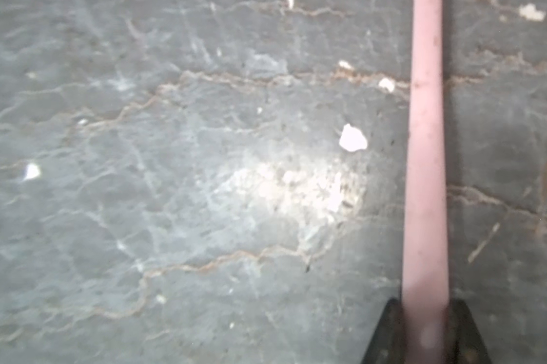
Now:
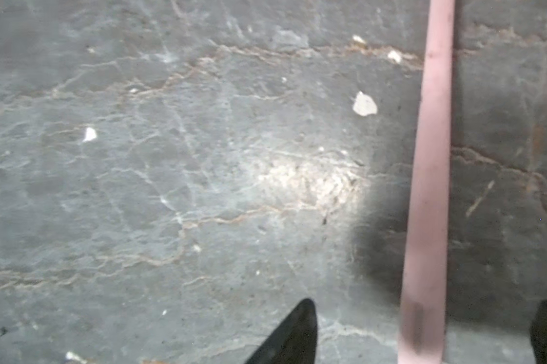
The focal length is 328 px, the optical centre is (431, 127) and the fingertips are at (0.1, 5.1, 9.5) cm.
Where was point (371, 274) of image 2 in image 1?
[361, 327]
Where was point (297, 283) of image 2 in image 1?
[276, 337]
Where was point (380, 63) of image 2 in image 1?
[371, 93]
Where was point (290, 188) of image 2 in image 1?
[268, 231]
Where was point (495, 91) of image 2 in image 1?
[501, 124]
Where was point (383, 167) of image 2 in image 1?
[374, 208]
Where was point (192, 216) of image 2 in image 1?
[155, 263]
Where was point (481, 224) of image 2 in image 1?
[485, 270]
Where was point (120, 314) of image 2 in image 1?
out of view
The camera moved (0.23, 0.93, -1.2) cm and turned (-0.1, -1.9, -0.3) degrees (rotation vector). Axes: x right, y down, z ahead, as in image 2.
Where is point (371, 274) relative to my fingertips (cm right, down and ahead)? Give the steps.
Match in image 1: (361, 327)
Lens distortion: small
Without the rotation = (361, 327) rotated by (0.1, 1.9, 0.3) degrees = (371, 325)
Parallax in y = 325 - 274 = 51 px
Pixels from centre = 325 - 127 = 198 px
Depth = (focal length * move down - pixels from centre * move ahead) / parallax = (328 * 0.93 - 198 * (-1.2)) / 51 = (305.04 - (-237.6)) / 51 = 542.64 / 51 = 10.6 cm
Right of the camera ~ -1.9 cm
Down from the camera ~ 4.4 cm
Offset = (right, down, depth) - fingertips = (-1.9, 4.4, 10.6) - (0.1, 5.1, 9.5) = (-2.0, -0.7, 1.1) cm
Is that point where the fingertips would close? maybe
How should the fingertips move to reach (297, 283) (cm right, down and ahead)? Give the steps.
Match in image 1: (276, 337)
Lens distortion: small
Without the rotation = (276, 337) rotated by (0.1, 1.9, 0.3) degrees = (288, 332)
Parallax in y = 332 - 283 = 49 px
Pixels from centre = 332 - 127 = 205 px
Depth = (focal length * move down - pixels from centre * move ahead) / parallax = (328 * 0.93 - 205 * (-1.2)) / 49 = (305.04 - (-246)) / 49 = 551.04 / 49 = 11.2 cm
Right of the camera ~ -4.6 cm
Down from the camera ~ 5.0 cm
Offset = (right, down, depth) - fingertips = (-4.6, 5.0, 11.2) - (0.1, 5.1, 9.5) = (-4.7, -0.1, 1.7) cm
Is that point where the fingertips would close? no
